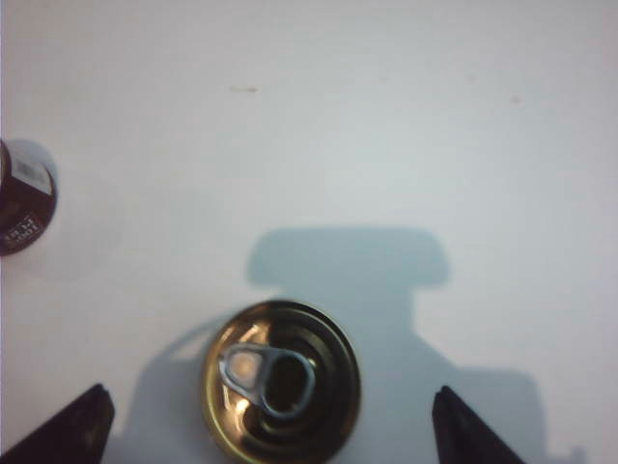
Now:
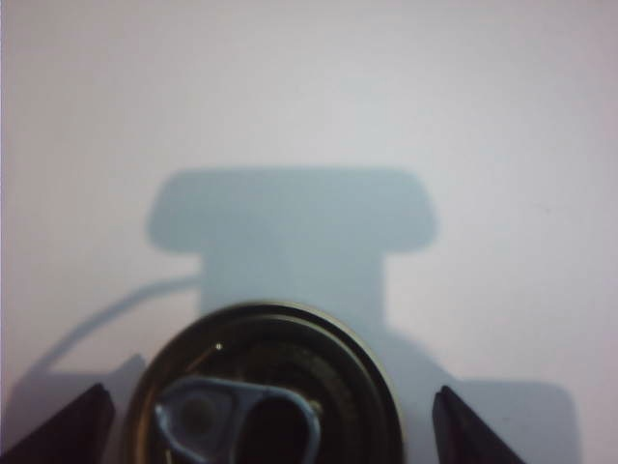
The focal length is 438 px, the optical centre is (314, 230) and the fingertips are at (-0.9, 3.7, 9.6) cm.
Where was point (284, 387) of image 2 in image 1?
[293, 350]
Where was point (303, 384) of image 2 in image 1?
[305, 350]
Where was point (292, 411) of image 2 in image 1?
[298, 365]
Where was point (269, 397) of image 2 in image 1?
[284, 355]
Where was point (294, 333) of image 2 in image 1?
[298, 319]
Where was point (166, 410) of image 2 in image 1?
[225, 361]
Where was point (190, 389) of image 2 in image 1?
[240, 349]
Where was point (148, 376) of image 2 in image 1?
[216, 340]
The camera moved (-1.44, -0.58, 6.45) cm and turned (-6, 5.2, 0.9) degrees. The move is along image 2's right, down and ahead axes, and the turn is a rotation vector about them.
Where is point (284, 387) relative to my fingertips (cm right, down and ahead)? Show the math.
In image 1: (293, 350)
Lens distortion: small
Corrected for the turn = (293, 350) rotated by (6, -5.2, -0.9) degrees = (255, 303)
Disparity in y = 303 - 387 = -84 px
Pixels from centre = 303 - 230 = 73 px
Depth = (focal length * move down - pixels from centre * move ahead) / disparity = (438 * (-0.58) - 73 * 6.45) / (-84) = (-254.04 - 470.85) / (-84) = -724.89 / (-84) = 8.6 cm
Right of the camera = (x - centre x) * depth / focal length = (284 - 314) * 8.6 / 438 = -0.6 cm
Down from the camera = (y - centre y) * depth / focal length = (387 - 230) * 8.6 / 438 = 3.1 cm
From the fingertips = (right, down, depth) - fingertips = (-0.6, 3.1, 8.6) - (-0.9, 3.7, 9.6) = (0.3, -0.6, -1.0) cm
Between the fingers? maybe
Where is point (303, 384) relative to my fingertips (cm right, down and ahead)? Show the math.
In image 1: (305, 350)
Lens distortion: small
Corrected for the turn = (305, 350) rotated by (6, -5.2, -0.9) degrees = (267, 303)
Disparity in y = 303 - 384 = -81 px
Pixels from centre = 303 - 230 = 73 px
Depth = (focal length * move down - pixels from centre * move ahead) / disparity = (438 * (-0.58) - 73 * 6.45) / (-81) = (-254.04 - 470.85) / (-81) = -724.89 / (-81) = 8.9 cm
Right of the camera = (x - centre x) * depth / focal length = (303 - 314) * 8.9 / 438 = -0.2 cm
Down from the camera = (y - centre y) * depth / focal length = (384 - 230) * 8.9 / 438 = 3.1 cm
From the fingertips = (right, down, depth) - fingertips = (-0.2, 3.1, 8.9) - (-0.9, 3.7, 9.6) = (0.7, -0.6, -0.7) cm
Between the fingers? yes
